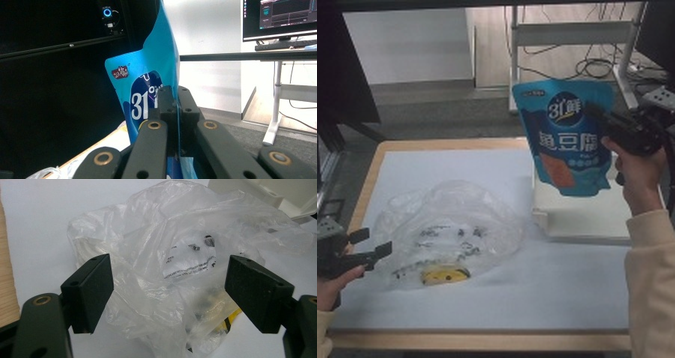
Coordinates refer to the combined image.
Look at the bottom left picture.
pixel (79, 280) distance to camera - 7.3 cm
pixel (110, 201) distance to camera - 32.6 cm
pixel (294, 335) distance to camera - 6.5 cm
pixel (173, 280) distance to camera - 22.2 cm
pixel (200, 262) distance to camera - 25.8 cm
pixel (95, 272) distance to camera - 8.3 cm
